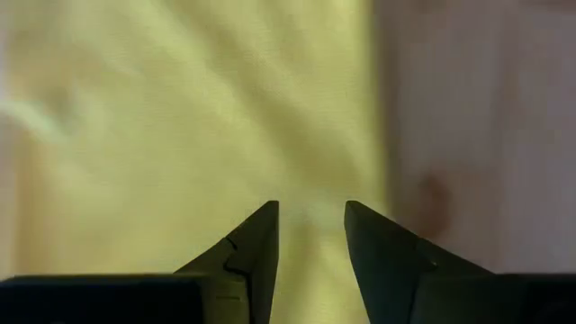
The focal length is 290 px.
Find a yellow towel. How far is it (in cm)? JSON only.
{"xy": [191, 104], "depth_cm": 14.3}
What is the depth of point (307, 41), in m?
0.139
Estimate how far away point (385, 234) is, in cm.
7.6
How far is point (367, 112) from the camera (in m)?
0.136
